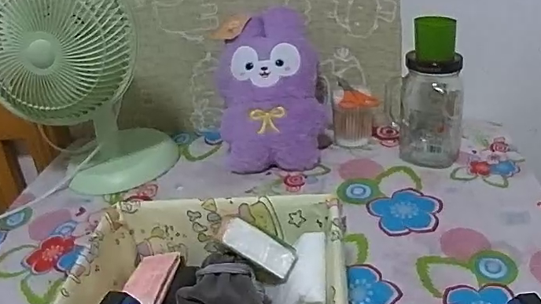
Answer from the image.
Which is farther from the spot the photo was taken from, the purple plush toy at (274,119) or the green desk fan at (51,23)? Probably the purple plush toy.
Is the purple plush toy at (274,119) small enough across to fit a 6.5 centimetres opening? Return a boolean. False
